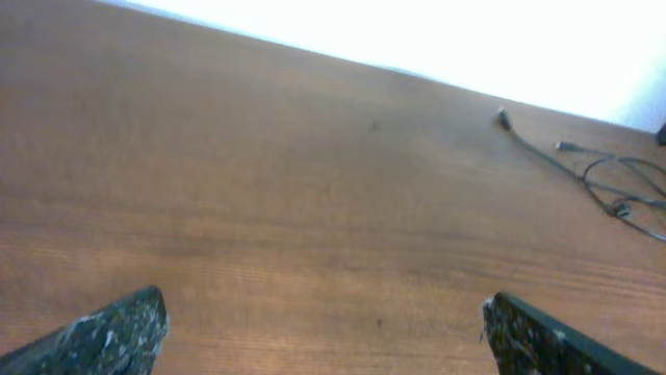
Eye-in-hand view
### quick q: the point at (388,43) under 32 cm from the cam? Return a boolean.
False

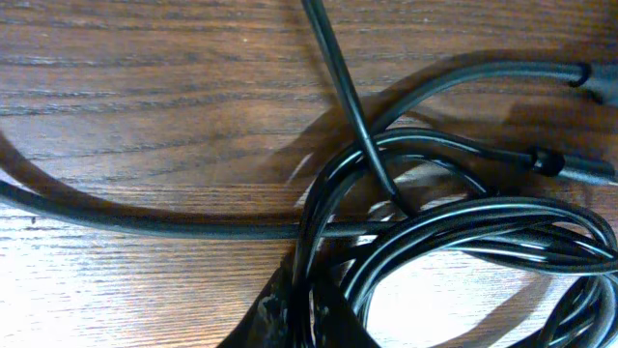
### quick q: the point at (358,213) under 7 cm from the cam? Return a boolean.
False

